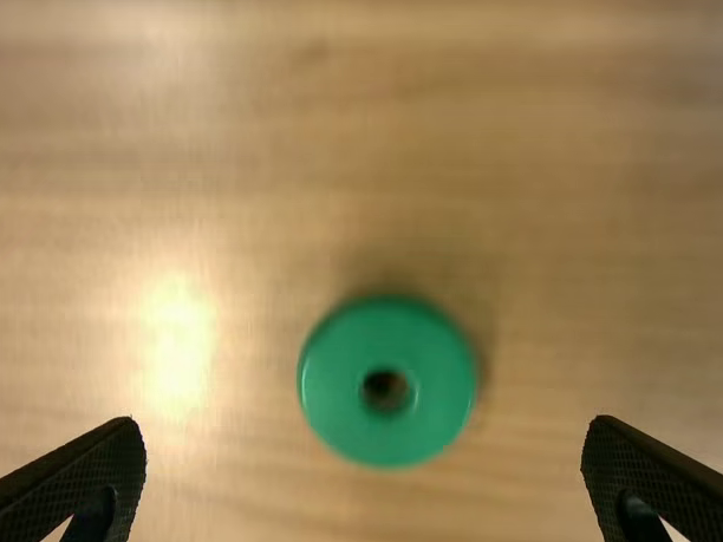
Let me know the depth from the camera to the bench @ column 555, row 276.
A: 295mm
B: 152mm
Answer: B: 152mm
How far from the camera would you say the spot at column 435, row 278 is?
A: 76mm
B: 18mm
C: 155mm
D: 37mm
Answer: C: 155mm
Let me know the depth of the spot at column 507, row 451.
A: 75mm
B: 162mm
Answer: B: 162mm
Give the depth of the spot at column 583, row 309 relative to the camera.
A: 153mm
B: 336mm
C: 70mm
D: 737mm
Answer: A: 153mm
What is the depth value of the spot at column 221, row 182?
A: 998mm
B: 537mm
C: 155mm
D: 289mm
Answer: C: 155mm
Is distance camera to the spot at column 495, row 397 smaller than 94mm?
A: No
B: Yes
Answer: A: No
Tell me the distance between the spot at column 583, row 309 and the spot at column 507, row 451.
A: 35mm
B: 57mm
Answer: B: 57mm
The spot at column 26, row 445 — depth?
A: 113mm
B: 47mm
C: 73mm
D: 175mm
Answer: D: 175mm
